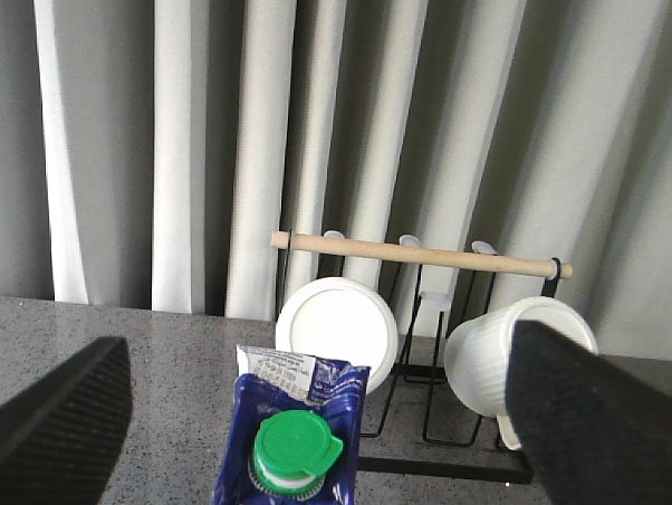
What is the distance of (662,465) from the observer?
0.066 metres

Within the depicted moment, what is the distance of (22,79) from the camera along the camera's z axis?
1.782ft

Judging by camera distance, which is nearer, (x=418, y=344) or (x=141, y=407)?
(x=141, y=407)

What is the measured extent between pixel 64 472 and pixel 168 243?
1.743ft

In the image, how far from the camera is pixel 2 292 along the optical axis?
2.038 feet

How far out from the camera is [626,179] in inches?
23.78

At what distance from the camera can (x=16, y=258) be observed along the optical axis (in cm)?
61.5

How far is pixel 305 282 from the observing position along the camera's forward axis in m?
0.585

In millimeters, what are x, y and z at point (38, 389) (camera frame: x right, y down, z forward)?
(-42, 19, 79)

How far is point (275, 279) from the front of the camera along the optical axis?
0.611 metres

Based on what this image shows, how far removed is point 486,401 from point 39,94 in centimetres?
51.9

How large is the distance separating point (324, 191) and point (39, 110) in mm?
308

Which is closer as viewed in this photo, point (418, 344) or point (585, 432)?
point (585, 432)

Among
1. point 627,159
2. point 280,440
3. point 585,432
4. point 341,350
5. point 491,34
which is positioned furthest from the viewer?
point 627,159

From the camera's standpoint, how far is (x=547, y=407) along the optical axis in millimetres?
89

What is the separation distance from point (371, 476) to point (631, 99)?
0.423 meters

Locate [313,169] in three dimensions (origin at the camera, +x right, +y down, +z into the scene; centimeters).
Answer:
(-2.2, -8.2, 53.3)

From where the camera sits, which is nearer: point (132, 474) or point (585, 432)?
point (585, 432)

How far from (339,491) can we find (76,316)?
47.4cm

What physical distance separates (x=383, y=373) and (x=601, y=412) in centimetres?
31.0

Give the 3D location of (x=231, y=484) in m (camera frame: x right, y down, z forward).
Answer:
(-0.040, 0.089, 0.215)

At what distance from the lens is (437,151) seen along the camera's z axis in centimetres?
55.3

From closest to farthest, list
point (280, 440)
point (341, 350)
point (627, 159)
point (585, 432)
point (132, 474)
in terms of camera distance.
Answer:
1. point (585, 432)
2. point (280, 440)
3. point (341, 350)
4. point (132, 474)
5. point (627, 159)
